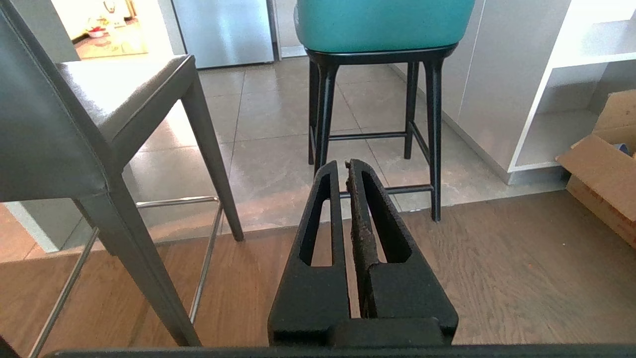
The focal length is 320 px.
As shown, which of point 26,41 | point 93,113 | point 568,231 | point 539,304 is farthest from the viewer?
point 568,231

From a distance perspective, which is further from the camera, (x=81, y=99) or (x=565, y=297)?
(x=565, y=297)

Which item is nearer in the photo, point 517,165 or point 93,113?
point 93,113

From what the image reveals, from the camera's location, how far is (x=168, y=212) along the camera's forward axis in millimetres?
1137

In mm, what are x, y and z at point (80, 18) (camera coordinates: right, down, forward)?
(-2532, -1722, 3350)

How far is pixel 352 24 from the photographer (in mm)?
664

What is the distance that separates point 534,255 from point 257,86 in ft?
5.718

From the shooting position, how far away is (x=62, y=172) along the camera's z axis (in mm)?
348

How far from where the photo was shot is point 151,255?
0.472m

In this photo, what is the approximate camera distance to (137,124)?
1.478 ft

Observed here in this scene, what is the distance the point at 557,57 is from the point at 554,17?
100 millimetres

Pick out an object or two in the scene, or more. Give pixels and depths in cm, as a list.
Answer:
- teal stool (382, 25): 66.7 cm
- grey stool (50, 134): 32.2 cm

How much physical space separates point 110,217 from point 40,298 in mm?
756

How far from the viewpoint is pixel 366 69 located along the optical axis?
86.70 inches

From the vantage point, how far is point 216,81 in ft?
7.120

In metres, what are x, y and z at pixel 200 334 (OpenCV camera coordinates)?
(-0.295, 0.382, 0.790)

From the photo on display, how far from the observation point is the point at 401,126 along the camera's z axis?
1.568 m

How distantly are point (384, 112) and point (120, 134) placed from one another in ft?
4.754
